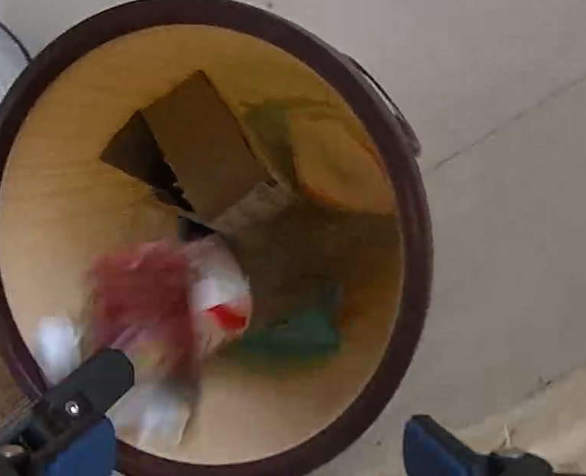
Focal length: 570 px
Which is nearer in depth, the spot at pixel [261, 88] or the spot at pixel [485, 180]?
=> spot at pixel [261, 88]
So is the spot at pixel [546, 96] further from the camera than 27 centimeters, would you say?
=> Yes.
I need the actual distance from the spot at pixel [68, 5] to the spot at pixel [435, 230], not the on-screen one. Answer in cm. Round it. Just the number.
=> 45
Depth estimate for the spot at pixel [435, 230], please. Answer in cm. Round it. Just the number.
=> 49
